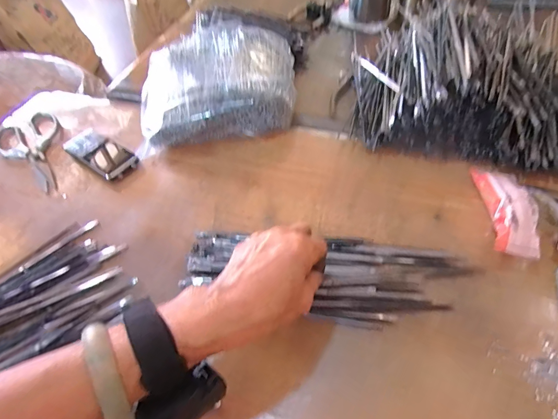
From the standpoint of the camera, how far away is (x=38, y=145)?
55.9 cm

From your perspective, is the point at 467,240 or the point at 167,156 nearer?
the point at 467,240

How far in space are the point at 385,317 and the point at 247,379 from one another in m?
0.140

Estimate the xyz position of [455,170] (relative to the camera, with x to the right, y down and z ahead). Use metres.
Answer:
(0.224, -0.050, 0.435)

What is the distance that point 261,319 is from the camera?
25.1 cm

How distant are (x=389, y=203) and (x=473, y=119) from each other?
0.133 metres

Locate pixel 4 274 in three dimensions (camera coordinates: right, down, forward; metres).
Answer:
(-0.319, 0.075, 0.414)

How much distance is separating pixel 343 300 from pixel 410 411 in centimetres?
10.5

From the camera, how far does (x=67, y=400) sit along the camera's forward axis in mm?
195

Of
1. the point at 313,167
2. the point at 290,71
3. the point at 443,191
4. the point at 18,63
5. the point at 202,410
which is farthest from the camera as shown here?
the point at 18,63

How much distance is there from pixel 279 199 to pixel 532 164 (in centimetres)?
29.6

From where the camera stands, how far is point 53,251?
42.6 centimetres

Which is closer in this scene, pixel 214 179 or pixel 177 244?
pixel 177 244

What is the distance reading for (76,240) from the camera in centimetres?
43.7

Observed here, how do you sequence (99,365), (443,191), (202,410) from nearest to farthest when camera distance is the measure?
(99,365) < (202,410) < (443,191)

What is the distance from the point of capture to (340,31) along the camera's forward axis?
0.692 metres

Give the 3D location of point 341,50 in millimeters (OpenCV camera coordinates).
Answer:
(115, -293, 641)

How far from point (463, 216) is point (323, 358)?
22.7 cm

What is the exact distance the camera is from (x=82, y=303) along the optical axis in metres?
0.377

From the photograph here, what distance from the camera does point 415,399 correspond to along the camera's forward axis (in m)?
0.287

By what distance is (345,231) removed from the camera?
0.397 meters

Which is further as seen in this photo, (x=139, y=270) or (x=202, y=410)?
(x=139, y=270)

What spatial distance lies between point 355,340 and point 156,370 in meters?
0.179
